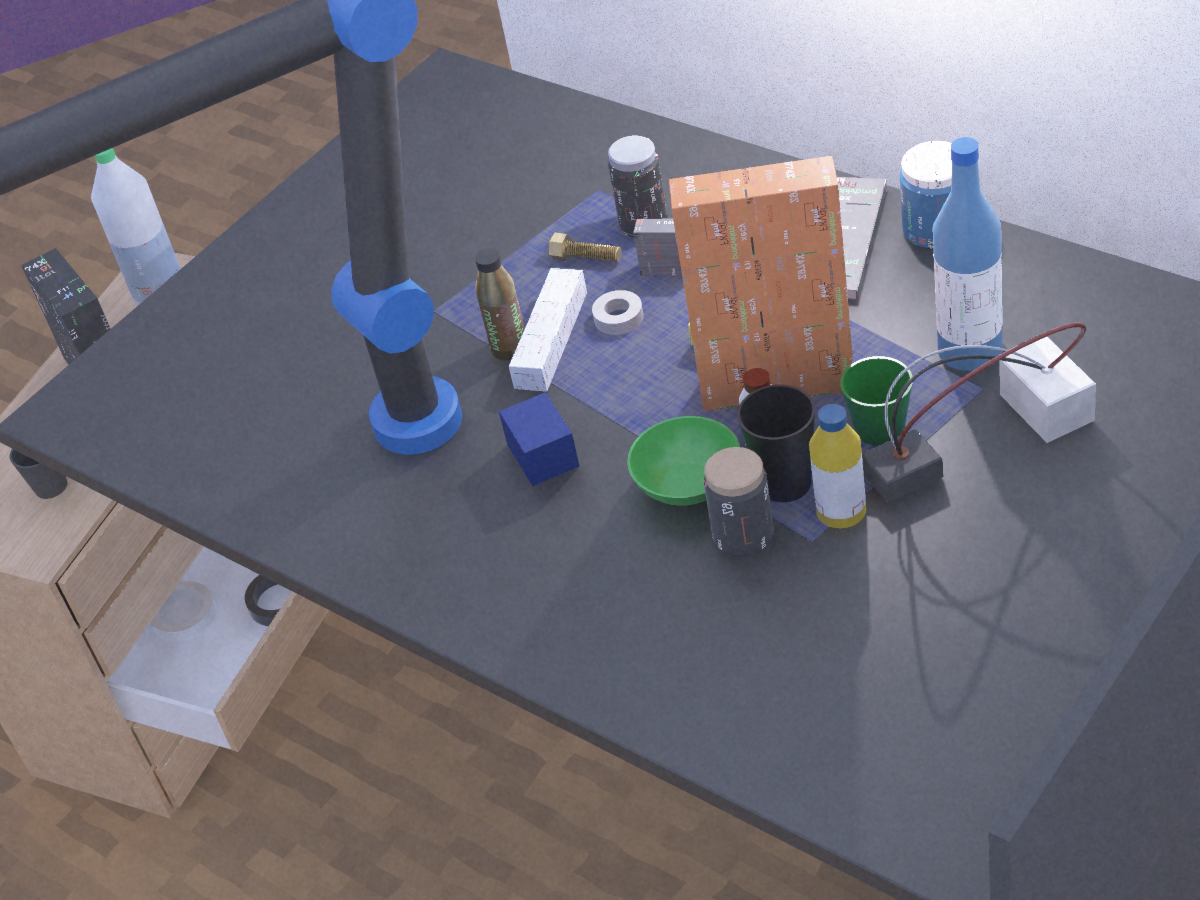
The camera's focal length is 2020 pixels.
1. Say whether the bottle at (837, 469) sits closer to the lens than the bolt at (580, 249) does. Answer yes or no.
yes
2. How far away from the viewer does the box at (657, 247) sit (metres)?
2.54
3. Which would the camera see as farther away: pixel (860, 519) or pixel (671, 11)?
pixel (671, 11)
